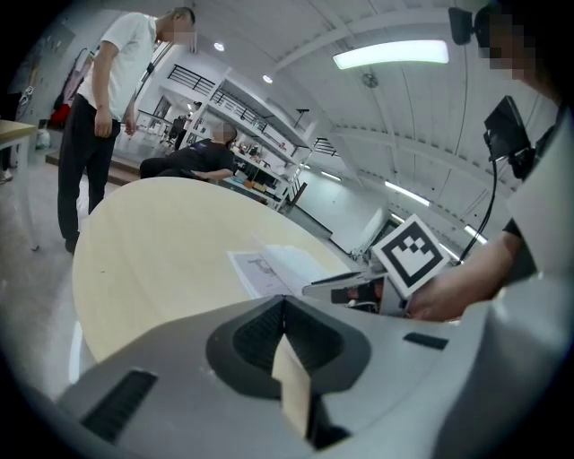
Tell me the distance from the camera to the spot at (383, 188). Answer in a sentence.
It's roughly 390 centimetres from the lens.
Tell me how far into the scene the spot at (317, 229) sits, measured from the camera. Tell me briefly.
539 centimetres.
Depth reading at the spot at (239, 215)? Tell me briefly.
Around 52 centimetres.
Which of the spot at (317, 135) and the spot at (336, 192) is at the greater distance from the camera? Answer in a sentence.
The more distant is the spot at (336, 192).
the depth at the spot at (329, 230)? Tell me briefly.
Roughly 534 centimetres from the viewpoint.
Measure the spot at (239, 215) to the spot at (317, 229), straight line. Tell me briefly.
Somewhere around 510 centimetres.
